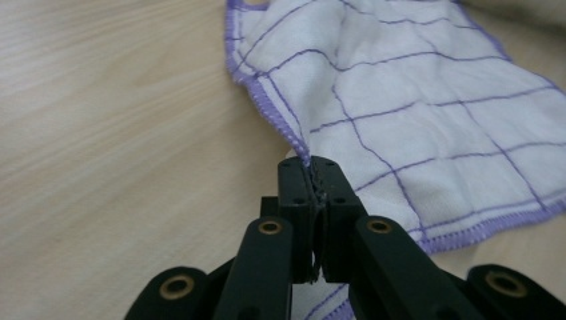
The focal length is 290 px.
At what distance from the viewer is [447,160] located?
0.166 meters

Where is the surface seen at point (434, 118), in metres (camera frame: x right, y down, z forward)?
(0.096, -0.027, 0.183)

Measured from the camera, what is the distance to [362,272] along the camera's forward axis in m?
0.071

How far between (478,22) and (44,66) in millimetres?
351

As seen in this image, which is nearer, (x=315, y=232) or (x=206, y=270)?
(x=315, y=232)

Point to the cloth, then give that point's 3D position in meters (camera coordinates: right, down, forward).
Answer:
(413, 100), at (0.085, -0.039, 0.188)

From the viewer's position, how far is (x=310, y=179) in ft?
0.320

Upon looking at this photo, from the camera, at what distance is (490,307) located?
51 millimetres

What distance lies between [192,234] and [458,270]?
4.36 inches

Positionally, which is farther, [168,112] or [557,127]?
[557,127]

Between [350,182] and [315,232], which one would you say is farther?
[350,182]

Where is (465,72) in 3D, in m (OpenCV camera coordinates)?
(0.142, -0.068, 0.224)

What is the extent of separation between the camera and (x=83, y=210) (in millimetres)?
118

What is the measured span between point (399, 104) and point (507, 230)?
90mm

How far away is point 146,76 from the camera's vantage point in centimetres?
16.5

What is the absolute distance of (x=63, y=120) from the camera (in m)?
0.140

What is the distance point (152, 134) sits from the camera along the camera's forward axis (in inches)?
5.69

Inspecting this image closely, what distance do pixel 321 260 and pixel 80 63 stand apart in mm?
170
